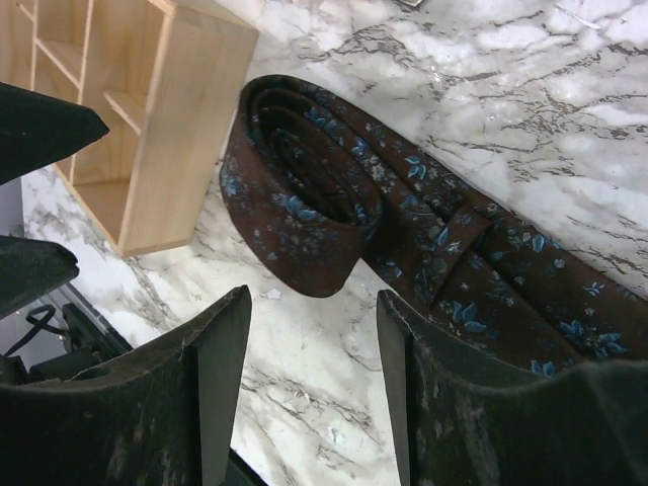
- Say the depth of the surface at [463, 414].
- about 52 millimetres
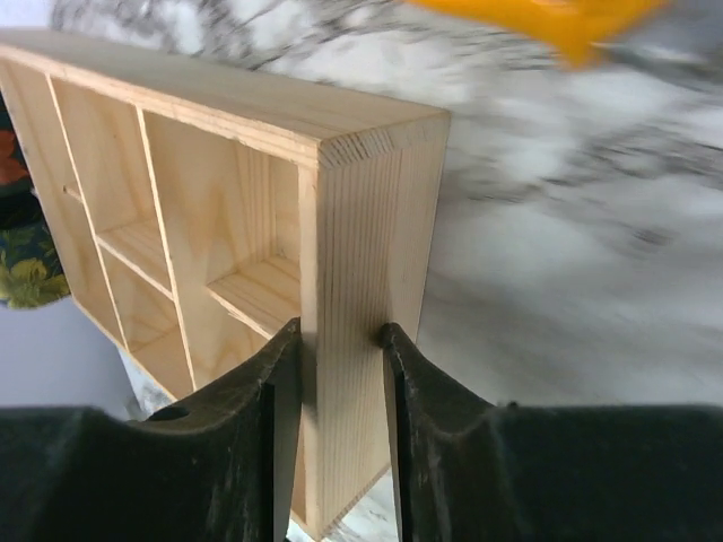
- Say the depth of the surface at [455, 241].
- about 142 millimetres
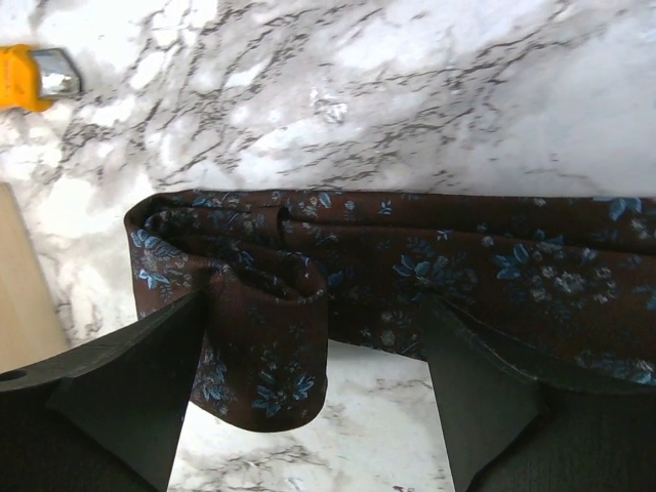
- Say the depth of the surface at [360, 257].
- about 143 millimetres
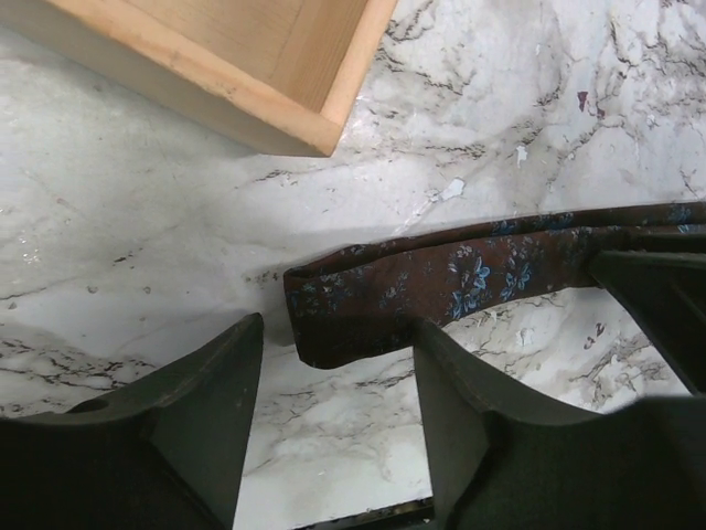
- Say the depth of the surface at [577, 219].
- about 220 millimetres
